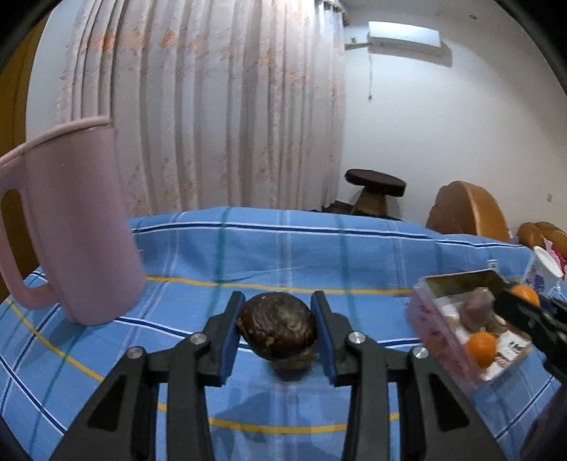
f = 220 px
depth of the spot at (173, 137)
I'd estimate 74.4 centimeters.

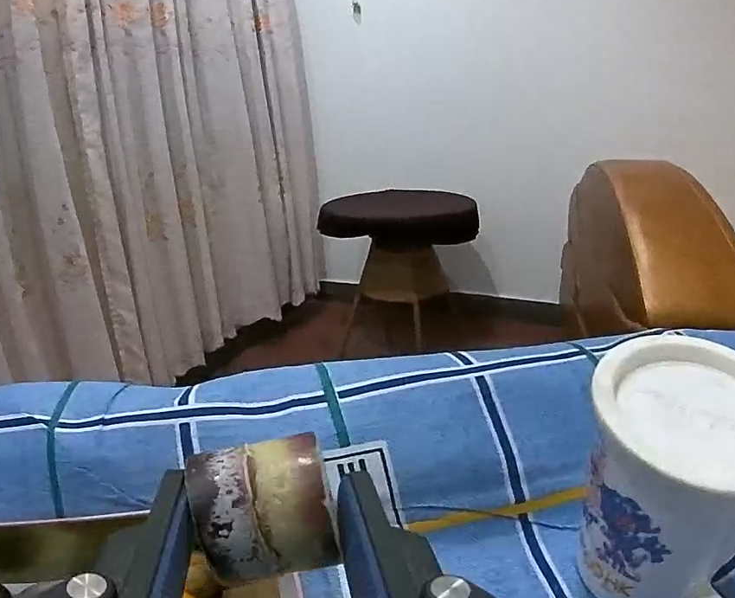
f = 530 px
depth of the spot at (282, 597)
I'd estimate 20.4 centimeters.

